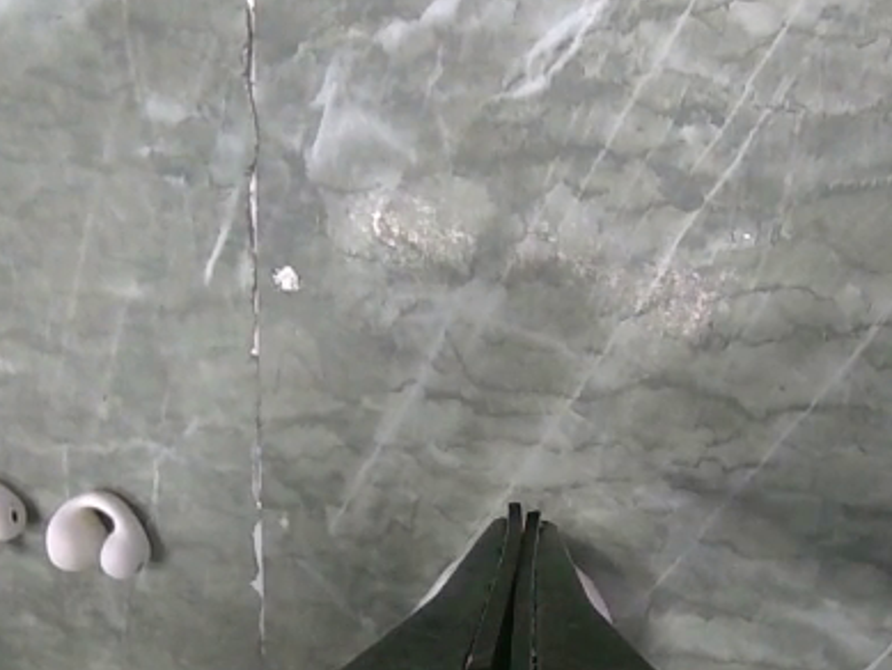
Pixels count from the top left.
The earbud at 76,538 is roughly 1.1 in across.
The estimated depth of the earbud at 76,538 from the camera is 9.4 in.
